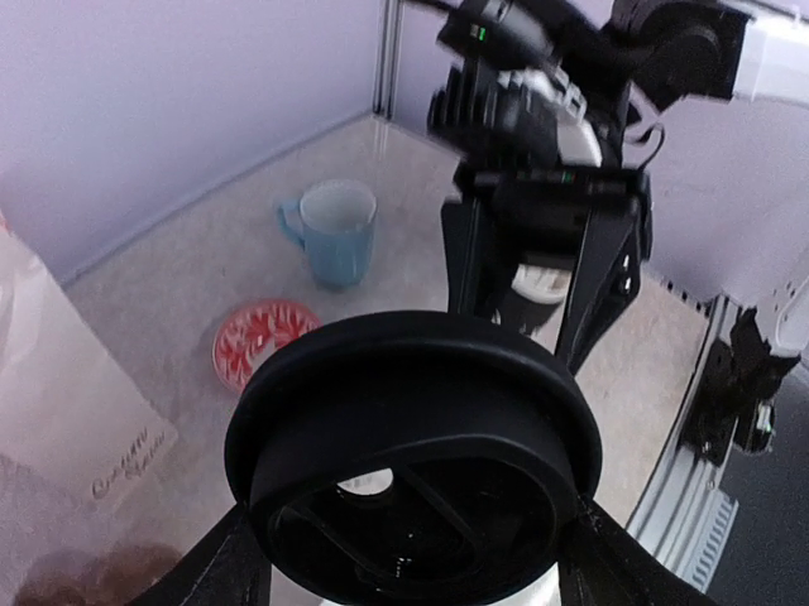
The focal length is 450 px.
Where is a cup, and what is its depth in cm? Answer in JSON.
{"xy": [335, 211], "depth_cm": 50.4}
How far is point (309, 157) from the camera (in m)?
0.71
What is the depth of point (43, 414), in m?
0.23
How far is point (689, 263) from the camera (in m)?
0.64
